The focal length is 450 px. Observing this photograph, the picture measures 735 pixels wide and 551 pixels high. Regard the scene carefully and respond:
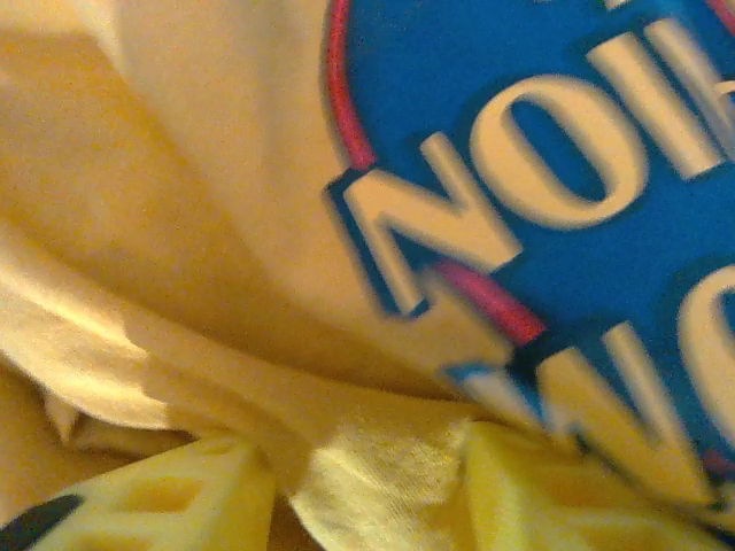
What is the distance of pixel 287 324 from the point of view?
0.288ft

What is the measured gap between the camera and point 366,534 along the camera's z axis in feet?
0.261

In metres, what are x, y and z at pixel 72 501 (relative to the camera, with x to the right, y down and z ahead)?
(-0.041, 0.032, 0.063)

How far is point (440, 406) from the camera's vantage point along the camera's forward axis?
0.082 metres

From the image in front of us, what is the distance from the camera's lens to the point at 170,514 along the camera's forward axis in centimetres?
6.0

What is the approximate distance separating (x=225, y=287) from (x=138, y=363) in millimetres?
22

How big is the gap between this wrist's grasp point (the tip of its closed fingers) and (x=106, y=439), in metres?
0.057

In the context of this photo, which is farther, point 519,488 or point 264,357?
point 264,357

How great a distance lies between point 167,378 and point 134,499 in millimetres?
24

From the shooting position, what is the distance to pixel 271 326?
3.48 inches

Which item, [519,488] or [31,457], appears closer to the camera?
[519,488]

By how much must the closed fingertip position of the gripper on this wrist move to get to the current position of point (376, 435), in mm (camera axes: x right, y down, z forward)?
(1, -7, -14)

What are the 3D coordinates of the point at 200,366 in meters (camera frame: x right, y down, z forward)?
(-0.030, 0.017, 0.085)

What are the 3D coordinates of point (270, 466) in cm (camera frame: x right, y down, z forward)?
(-1.7, 3.5, 8.2)

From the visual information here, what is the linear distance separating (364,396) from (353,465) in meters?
0.012

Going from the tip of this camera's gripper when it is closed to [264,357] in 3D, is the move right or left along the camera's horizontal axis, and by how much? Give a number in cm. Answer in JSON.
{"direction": "left", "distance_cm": 2.1}

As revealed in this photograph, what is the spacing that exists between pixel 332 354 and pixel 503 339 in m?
0.032

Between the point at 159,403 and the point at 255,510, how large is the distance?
1.09 inches

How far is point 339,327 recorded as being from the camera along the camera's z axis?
0.278 feet

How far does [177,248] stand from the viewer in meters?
0.092

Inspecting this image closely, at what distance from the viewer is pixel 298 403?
8.2 cm

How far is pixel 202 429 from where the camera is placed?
0.283 feet

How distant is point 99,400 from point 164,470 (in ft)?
0.086
